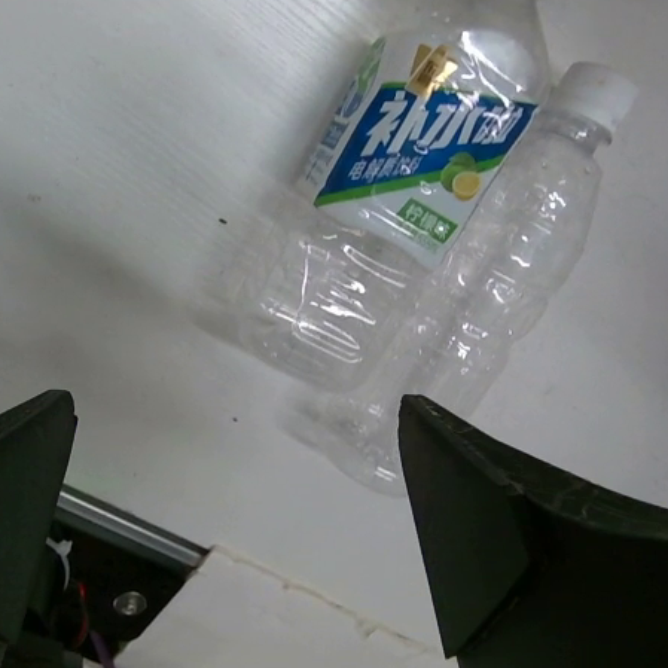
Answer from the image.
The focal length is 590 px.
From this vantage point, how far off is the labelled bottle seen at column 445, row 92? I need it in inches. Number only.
8.2

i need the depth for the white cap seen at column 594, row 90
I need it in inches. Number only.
9.2

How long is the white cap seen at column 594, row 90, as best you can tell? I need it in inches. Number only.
1.1

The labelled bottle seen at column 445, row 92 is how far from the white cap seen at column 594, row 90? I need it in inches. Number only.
2.9

